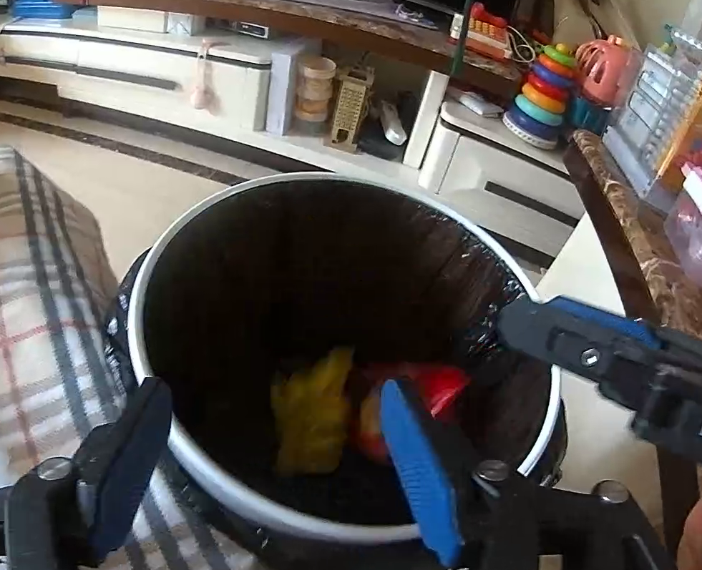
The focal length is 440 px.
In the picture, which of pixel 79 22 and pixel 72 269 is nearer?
pixel 72 269

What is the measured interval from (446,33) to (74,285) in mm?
1040

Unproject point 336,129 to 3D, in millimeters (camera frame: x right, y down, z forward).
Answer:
(-28, -393, 1072)

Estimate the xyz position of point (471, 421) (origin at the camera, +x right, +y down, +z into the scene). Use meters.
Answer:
(0.073, 0.079, 0.246)

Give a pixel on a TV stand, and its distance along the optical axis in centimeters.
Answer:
(179, 60), 93.6 centimeters

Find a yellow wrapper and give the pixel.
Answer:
(312, 410)

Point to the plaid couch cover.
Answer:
(22, 303)

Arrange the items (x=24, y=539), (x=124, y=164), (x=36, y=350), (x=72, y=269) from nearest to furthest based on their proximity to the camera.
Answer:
1. (x=24, y=539)
2. (x=36, y=350)
3. (x=72, y=269)
4. (x=124, y=164)

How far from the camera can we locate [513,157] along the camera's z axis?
92.8 cm

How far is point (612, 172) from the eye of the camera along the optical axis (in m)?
0.579

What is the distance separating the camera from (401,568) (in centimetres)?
13.7

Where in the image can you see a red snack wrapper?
(437, 385)

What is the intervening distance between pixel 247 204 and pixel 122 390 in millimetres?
125

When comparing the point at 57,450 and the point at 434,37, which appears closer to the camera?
the point at 57,450

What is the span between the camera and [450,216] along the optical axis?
0.258 metres

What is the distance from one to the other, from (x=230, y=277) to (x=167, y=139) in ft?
3.509

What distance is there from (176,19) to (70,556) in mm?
1199

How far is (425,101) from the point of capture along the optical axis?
97.5 cm

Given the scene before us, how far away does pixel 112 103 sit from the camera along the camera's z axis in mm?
1049

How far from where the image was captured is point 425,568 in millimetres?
140

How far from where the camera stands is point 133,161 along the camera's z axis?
3.443 ft
